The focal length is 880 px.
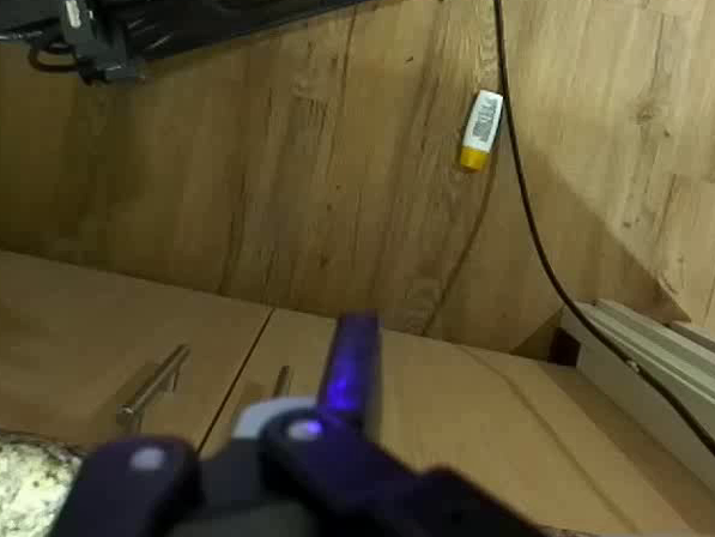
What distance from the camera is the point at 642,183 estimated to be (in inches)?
57.72

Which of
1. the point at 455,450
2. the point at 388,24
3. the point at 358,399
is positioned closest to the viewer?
the point at 358,399

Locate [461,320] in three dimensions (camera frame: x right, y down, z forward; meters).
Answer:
(0.180, 0.090, 1.498)

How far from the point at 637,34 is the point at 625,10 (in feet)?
0.148

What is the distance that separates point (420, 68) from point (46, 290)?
678 mm

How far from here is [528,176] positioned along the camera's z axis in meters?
1.466

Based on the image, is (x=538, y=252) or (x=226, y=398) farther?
(x=538, y=252)

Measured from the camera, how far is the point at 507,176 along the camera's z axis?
1469mm

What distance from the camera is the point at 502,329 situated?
1.499 metres

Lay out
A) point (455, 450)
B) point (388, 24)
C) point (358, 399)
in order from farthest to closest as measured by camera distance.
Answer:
1. point (388, 24)
2. point (455, 450)
3. point (358, 399)

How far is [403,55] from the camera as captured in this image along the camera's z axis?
1448 mm

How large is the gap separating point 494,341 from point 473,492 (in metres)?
1.426

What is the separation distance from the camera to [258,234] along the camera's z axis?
148.5 cm

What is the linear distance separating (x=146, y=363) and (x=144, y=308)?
319 mm

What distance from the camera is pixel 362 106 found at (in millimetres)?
1458

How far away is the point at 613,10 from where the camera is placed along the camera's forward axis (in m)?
1.432

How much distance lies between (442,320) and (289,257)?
280mm

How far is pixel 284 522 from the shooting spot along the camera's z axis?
0.114 m

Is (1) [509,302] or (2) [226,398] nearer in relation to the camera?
(2) [226,398]

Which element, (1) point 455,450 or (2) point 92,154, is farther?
(2) point 92,154

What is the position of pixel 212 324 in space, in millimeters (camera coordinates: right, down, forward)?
(-182, 71, 1152)

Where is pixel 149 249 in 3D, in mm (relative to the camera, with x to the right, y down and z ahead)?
(-336, -31, 1489)

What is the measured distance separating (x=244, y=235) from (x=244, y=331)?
0.372 meters
